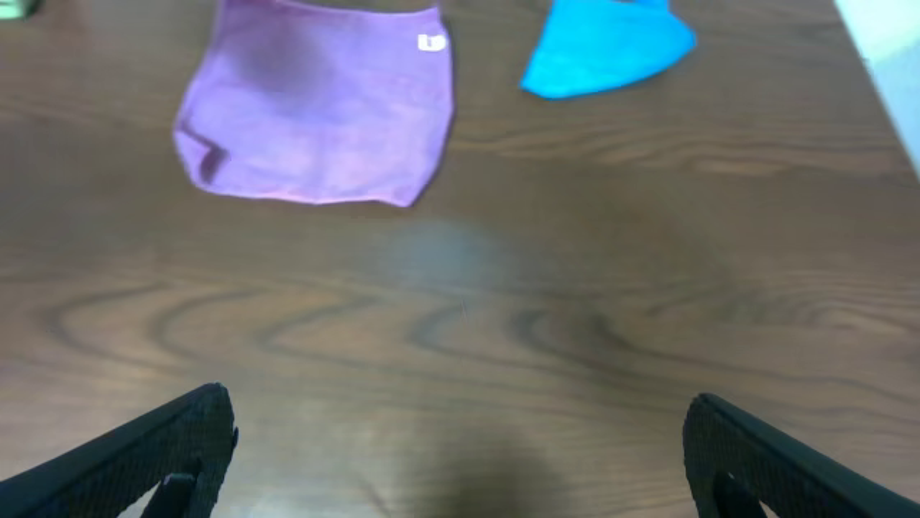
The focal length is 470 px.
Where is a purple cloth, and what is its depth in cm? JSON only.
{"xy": [318, 110], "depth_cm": 52.8}
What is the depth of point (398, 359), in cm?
41.5
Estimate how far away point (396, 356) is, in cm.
41.6
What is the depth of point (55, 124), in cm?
50.9
